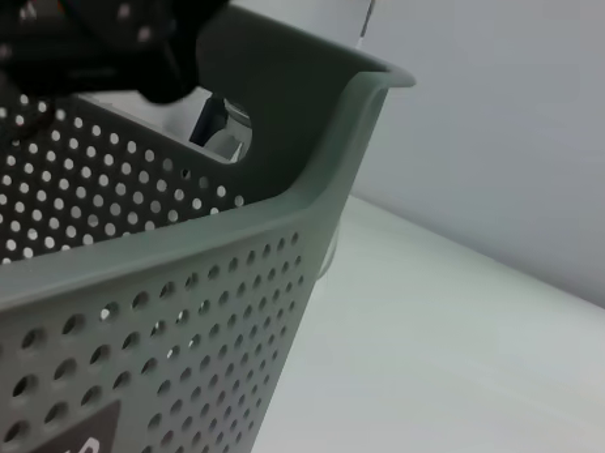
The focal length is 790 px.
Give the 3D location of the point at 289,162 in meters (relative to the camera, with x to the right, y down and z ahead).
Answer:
(-0.005, -0.026, 0.324)

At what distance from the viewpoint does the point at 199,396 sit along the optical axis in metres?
0.228

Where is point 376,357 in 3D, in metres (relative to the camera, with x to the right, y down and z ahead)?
(0.048, 0.085, 0.511)

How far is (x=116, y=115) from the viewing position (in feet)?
1.195

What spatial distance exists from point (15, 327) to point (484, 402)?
0.403 m

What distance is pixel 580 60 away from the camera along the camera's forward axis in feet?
2.506

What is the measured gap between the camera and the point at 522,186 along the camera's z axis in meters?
0.808

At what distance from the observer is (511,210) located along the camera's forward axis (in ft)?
2.682

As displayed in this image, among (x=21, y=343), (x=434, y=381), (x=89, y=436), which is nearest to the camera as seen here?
(x=21, y=343)

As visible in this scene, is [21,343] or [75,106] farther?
[75,106]

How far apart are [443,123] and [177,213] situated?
20.56 inches

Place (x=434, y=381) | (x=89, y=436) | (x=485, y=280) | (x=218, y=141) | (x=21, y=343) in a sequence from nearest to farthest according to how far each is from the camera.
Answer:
(x=21, y=343)
(x=89, y=436)
(x=434, y=381)
(x=218, y=141)
(x=485, y=280)

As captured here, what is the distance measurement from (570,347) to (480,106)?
28.3 cm

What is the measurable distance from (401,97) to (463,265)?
0.646ft

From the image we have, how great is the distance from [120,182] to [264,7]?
34.0 cm

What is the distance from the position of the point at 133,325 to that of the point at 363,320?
39.5cm

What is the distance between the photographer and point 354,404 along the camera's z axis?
1.462 feet

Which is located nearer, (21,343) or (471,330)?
(21,343)

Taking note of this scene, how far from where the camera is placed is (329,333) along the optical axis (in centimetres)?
52.2

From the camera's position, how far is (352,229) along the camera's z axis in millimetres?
758

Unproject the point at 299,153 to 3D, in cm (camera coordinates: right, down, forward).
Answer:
(-0.1, -2.9, 32.0)

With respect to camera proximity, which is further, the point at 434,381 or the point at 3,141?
the point at 434,381

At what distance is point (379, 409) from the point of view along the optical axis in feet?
1.470
